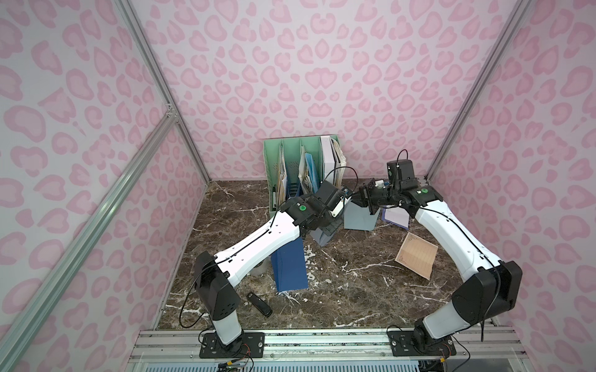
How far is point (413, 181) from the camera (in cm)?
62.3
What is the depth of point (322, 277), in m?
0.897
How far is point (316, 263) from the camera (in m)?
0.933
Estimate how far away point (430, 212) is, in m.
0.533
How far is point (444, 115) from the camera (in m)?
1.001
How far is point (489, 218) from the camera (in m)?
0.881
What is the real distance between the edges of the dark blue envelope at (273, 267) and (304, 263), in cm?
12.7
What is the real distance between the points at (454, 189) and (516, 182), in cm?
31.6
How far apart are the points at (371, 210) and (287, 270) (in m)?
0.426
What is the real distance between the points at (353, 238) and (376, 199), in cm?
36.3
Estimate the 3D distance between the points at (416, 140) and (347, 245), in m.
0.604
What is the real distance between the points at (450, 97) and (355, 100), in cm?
38.2
